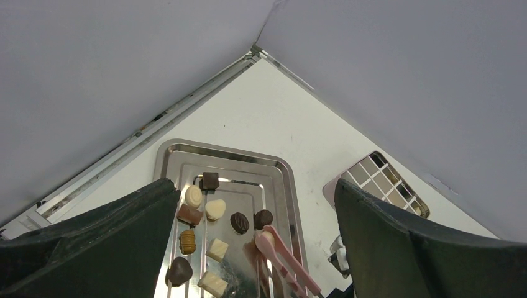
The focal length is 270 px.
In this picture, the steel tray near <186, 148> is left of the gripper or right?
I'm going with left.
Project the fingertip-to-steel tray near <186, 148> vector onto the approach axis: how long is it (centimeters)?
23 cm more.
